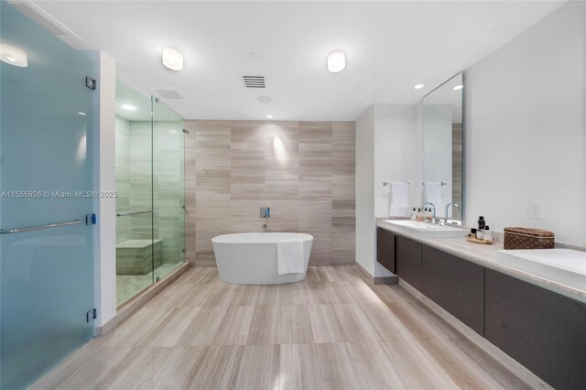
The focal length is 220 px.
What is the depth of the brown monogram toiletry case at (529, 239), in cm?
153.4
